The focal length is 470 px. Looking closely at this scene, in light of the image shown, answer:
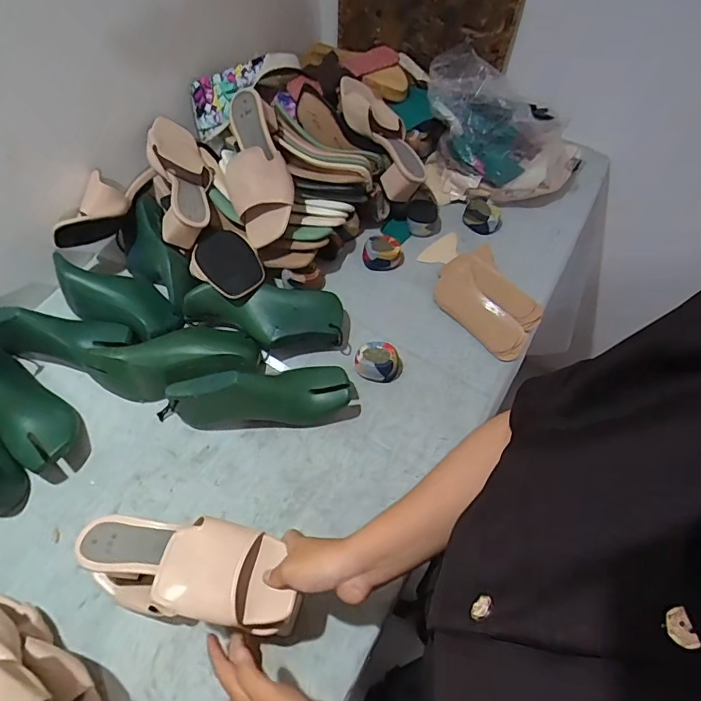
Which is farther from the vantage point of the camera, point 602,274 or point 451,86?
point 602,274

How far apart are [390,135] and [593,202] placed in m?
0.390

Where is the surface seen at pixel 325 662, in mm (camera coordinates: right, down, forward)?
(-26, 326, 495)

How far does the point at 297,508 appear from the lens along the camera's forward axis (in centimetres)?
58.9

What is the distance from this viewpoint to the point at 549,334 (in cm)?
115.9

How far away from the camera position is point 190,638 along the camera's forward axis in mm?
518

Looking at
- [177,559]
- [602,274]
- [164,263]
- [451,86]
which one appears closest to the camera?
[177,559]

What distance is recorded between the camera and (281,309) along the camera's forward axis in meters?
0.661

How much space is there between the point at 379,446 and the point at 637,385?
0.399 m

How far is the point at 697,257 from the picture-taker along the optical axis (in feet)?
3.160

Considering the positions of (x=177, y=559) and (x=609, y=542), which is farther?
(x=177, y=559)

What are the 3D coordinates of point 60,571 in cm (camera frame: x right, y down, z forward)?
(-34.0, 25.9, 55.5)

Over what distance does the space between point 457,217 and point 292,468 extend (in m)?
0.503

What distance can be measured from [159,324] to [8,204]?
245 mm

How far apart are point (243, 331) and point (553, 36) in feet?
2.246

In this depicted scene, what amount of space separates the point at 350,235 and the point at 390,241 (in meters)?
0.075

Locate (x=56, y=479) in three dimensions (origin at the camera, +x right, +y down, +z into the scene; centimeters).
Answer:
(-37.6, 16.5, 60.3)

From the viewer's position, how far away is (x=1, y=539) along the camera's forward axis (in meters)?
0.568

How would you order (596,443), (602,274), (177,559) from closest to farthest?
(596,443)
(177,559)
(602,274)

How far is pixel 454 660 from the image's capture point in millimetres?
272

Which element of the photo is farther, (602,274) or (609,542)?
(602,274)

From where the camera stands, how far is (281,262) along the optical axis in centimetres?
73.2

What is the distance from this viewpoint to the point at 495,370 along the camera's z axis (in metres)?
0.678
